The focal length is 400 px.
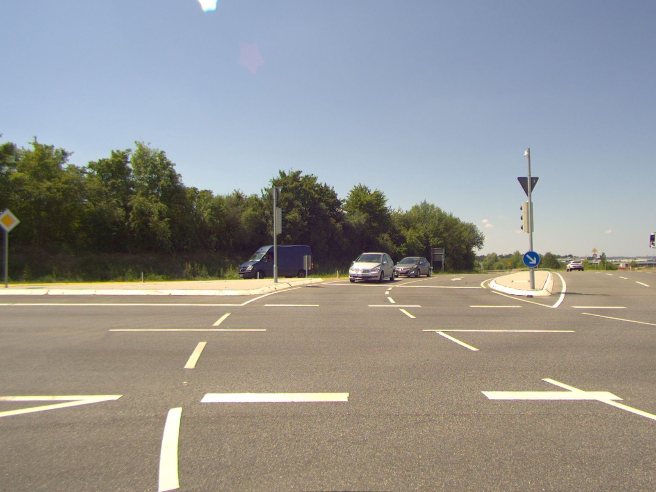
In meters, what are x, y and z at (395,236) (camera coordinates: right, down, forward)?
(9.74, -1.31, 57.60)

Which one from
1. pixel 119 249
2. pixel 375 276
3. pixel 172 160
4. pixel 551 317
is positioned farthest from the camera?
pixel 172 160

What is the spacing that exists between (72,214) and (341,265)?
24705mm

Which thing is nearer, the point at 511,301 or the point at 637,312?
the point at 637,312

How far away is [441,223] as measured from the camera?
68.0m

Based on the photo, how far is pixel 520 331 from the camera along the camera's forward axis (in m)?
7.53

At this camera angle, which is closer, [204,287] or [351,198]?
[204,287]

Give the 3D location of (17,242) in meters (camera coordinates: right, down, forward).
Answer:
(-21.18, -0.25, 28.70)

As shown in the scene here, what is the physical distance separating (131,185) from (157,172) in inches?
152

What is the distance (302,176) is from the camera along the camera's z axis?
154 ft

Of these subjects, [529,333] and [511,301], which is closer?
[529,333]

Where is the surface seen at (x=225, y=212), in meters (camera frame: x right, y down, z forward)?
(-9.16, -2.89, 36.74)

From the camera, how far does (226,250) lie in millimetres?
37722

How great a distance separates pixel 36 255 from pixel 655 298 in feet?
112

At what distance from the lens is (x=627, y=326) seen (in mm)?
8043

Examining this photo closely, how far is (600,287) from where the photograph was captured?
15.5 m

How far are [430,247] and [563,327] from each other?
56.6 m

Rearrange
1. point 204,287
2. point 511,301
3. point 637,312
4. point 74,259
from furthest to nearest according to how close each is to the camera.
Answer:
point 74,259 > point 204,287 > point 511,301 > point 637,312

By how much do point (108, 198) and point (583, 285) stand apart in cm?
3015

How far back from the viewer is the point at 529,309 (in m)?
10.3

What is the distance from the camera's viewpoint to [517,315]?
9.21 meters

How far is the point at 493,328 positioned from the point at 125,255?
3008 centimetres

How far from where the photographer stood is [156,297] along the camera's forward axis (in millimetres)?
12400
